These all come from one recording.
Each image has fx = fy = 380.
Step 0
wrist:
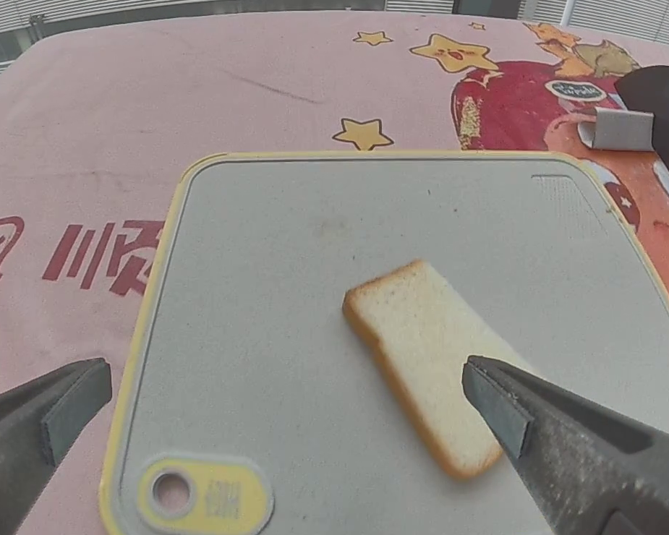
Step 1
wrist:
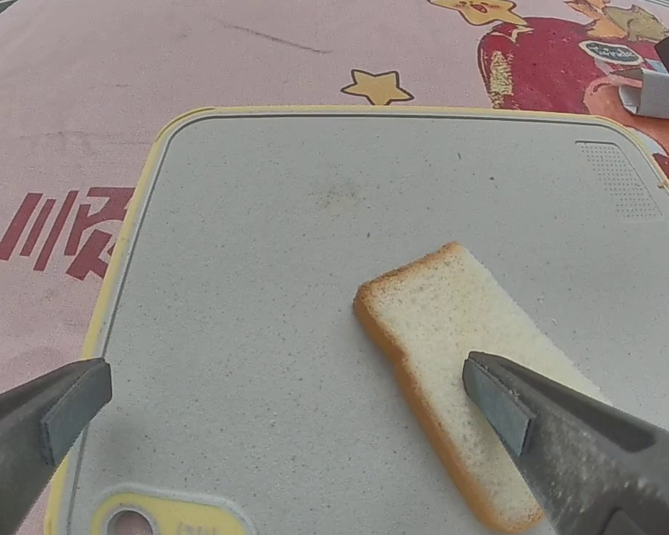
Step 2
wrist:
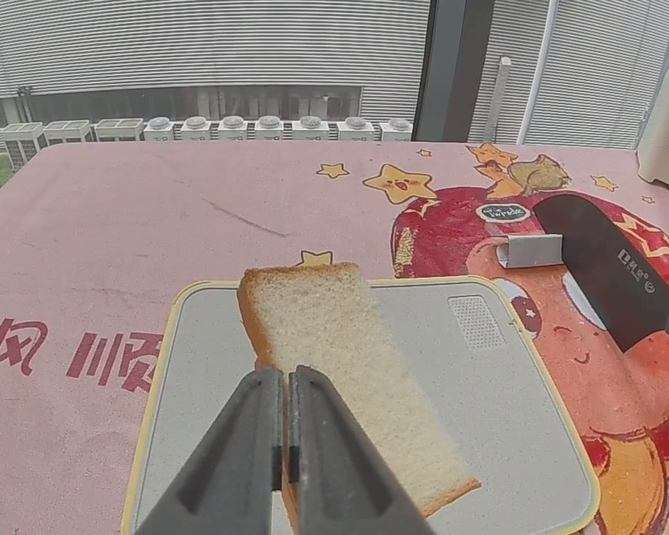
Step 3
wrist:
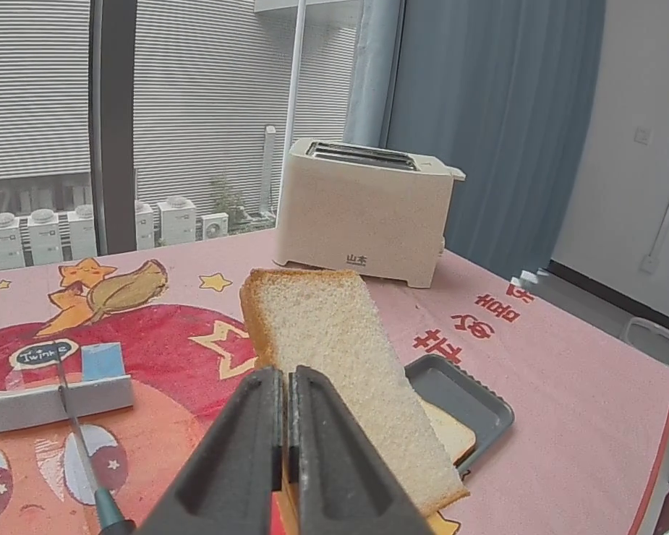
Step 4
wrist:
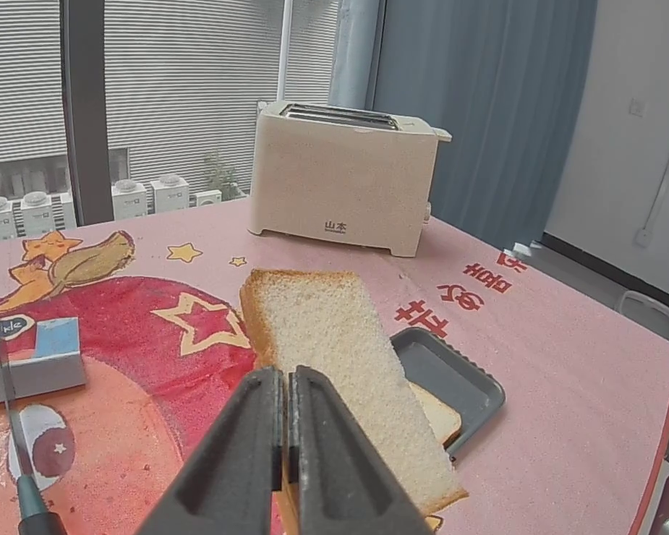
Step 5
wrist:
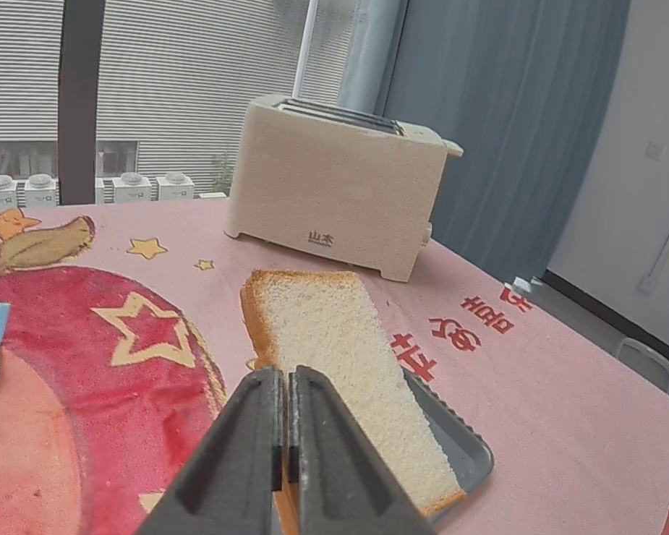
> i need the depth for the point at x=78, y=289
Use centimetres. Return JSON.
{"estimate_cm": 30}
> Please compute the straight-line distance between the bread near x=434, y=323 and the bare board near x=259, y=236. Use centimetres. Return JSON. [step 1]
{"estimate_cm": 7}
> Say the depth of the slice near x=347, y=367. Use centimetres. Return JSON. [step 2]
{"estimate_cm": 11}
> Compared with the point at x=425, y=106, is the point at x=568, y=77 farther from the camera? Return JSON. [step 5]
{"estimate": true}
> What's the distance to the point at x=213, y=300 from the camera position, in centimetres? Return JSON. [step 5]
{"estimate_cm": 34}
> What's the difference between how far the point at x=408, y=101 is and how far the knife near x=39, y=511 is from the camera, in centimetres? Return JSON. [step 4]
{"estimate_cm": 73}
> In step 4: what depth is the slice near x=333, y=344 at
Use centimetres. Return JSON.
{"estimate_cm": 11}
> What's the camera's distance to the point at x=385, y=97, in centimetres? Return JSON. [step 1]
{"estimate_cm": 19}
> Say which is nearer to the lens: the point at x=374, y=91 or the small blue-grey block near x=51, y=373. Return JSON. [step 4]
{"estimate": "small blue-grey block near x=51, y=373"}
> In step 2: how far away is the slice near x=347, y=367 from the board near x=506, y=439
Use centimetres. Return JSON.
{"estimate_cm": 18}
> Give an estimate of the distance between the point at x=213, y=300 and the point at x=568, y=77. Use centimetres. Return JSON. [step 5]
{"estimate_cm": 152}
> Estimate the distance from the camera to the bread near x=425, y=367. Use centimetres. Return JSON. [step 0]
{"estimate_cm": 14}
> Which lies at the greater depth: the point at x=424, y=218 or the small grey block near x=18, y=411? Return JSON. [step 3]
{"estimate": "point at x=424, y=218"}
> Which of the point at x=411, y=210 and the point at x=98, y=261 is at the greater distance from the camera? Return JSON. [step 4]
{"estimate": "point at x=411, y=210"}
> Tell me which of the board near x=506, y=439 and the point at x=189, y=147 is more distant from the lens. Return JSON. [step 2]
{"estimate": "point at x=189, y=147"}
